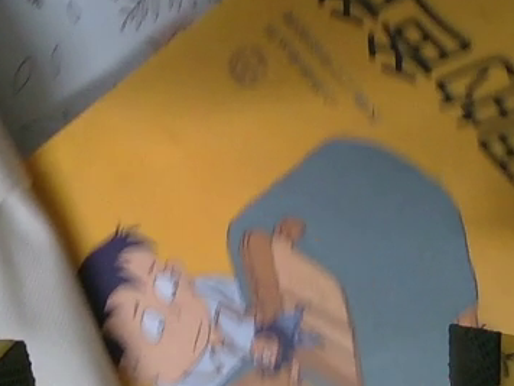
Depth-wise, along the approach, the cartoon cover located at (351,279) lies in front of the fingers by 1.3 inches.
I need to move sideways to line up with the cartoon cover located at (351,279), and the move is 1.0 inches right.
